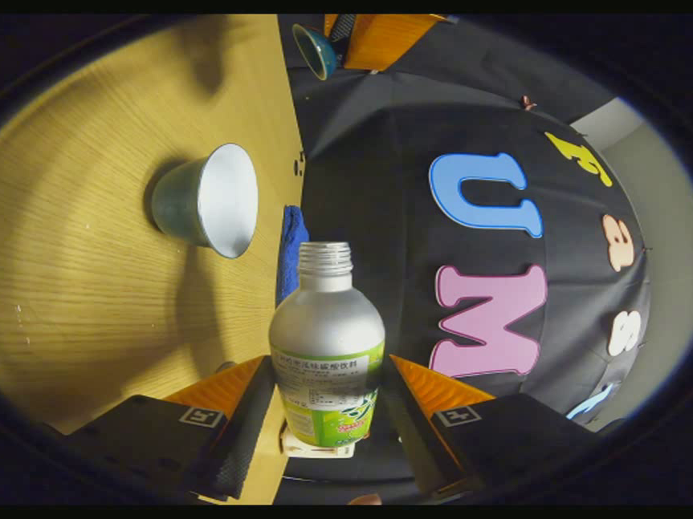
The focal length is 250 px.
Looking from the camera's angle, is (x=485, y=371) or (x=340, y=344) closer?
(x=340, y=344)

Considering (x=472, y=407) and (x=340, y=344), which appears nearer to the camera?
(x=472, y=407)

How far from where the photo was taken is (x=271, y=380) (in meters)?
0.123

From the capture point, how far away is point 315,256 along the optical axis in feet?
0.387

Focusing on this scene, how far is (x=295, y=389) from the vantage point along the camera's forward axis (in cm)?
10.9

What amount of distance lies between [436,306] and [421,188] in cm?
33.5

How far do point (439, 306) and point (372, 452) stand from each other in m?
0.473

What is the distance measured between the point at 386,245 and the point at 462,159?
368 mm

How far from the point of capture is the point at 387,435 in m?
0.437

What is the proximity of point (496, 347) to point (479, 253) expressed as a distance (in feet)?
0.865

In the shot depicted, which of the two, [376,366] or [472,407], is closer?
[472,407]

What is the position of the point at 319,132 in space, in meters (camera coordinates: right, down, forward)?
(-0.077, -0.475, 0.682)

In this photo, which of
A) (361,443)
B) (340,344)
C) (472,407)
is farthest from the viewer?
(361,443)

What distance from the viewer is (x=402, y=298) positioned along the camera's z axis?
1.767ft

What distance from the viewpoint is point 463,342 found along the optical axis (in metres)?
0.485

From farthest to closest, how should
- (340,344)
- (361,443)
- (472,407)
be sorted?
(361,443) > (340,344) > (472,407)

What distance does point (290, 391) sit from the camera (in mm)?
111

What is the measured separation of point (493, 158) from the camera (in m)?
0.533

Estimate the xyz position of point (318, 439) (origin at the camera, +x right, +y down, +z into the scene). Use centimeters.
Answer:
(-1.5, 12.8, 11.0)

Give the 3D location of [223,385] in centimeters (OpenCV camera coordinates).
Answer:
(-5.9, 6.8, 9.0)

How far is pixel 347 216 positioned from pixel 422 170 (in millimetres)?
259

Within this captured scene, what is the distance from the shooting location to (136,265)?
0.098 m

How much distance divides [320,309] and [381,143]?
27.96 inches
